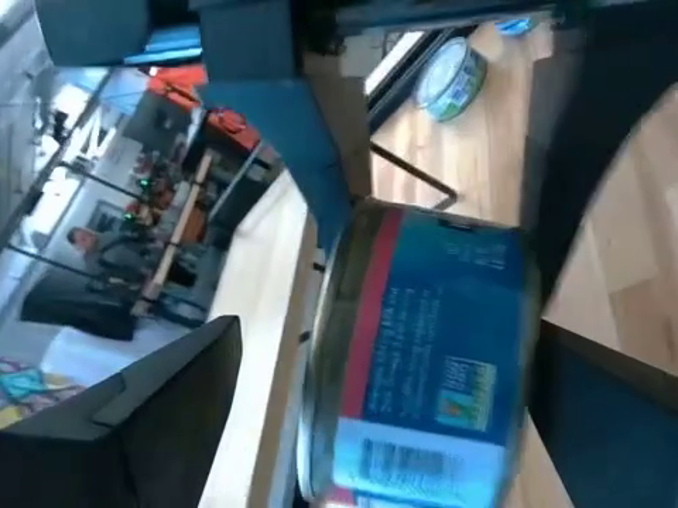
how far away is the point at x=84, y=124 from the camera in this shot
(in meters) 3.953 meters.
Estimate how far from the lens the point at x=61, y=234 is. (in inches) 150.9 inches.
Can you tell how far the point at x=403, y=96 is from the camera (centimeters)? 63.8 centimeters.
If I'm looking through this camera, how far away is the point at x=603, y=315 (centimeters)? 25.9 centimeters.
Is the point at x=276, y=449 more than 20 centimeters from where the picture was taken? Yes.
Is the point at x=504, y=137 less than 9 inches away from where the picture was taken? No.
